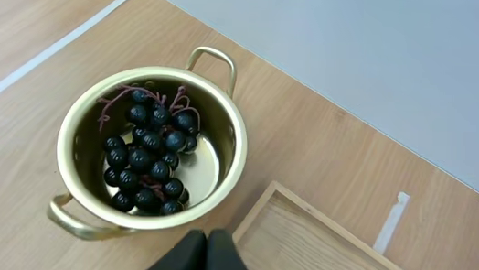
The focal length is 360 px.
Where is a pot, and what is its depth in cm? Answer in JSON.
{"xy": [208, 172], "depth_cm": 35.7}
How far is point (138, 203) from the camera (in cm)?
30.7
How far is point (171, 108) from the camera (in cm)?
35.7
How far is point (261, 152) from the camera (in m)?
0.41
